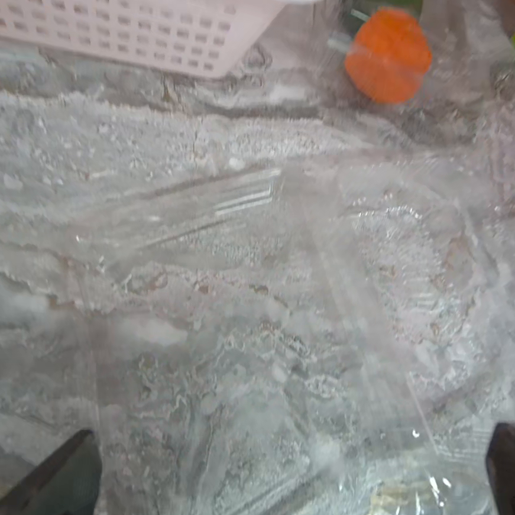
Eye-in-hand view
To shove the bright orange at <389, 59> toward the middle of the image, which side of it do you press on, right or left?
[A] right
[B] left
[A]
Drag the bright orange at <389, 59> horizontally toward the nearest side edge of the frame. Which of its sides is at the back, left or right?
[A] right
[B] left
[B]
